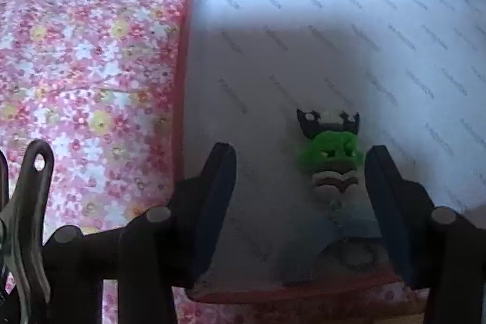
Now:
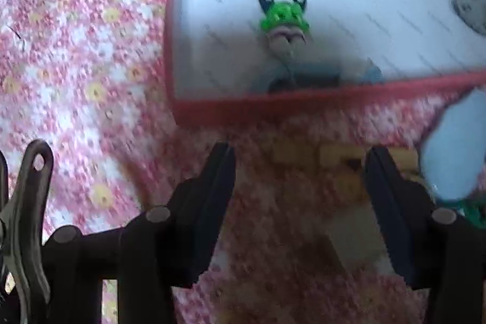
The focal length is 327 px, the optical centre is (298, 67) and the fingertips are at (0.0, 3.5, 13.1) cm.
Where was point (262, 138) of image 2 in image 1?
[306, 308]
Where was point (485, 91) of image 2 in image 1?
out of view
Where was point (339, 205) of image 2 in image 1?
out of view
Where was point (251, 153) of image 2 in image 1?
out of view
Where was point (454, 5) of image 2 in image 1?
out of view
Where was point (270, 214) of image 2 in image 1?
out of view
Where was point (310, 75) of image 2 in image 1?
[367, 237]
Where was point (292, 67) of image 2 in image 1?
[344, 225]
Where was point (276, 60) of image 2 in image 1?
[322, 209]
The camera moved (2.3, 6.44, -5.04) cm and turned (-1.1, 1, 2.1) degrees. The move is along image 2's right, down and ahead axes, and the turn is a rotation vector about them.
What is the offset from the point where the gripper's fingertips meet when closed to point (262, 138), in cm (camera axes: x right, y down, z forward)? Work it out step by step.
Match in image 1: (306, 308)
Lens distortion: too large to triangulate
Depth by eye ≈ 16.7 cm
Right of the camera = (x − centre x) × depth ÷ focal length = (262 − 298) × 16.7 ÷ 327 = -1.8 cm
Down from the camera = (y − centre y) × depth ÷ focal length = (138 − 67) × 16.7 ÷ 327 = 3.6 cm
From the fingertips = (right, down, depth) − fingertips = (-1.8, 3.6, 16.7) − (0.0, 3.5, 13.1) = (-1.8, 0.1, 3.6) cm
Would the fingertips close on that exact spot? no
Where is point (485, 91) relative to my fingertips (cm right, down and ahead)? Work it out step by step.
Match in image 1: out of view, so can't triangulate
Depth by eye ≈ 18.9 cm
Right of the camera ≈ 12.2 cm
Down from the camera ≈ 1.5 cm
From the fingertips = (right, down, depth) − fingertips = (12.2, 1.5, 18.9) − (0.0, 3.5, 13.1) = (12.2, -2.0, 5.8) cm
Would the fingertips close on that exact spot? no
